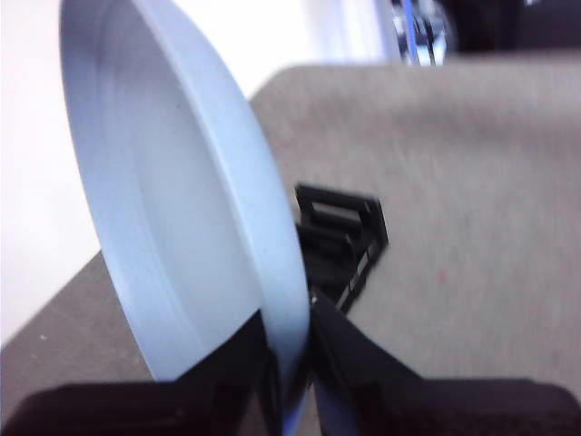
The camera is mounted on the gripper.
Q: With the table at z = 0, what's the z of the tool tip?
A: Approx. 310 millimetres.
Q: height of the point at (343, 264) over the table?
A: Approx. 23 millimetres.
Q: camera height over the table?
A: Approx. 419 millimetres.
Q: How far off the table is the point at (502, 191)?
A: Approx. 0 millimetres.
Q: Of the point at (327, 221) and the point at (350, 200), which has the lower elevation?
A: The point at (327, 221).
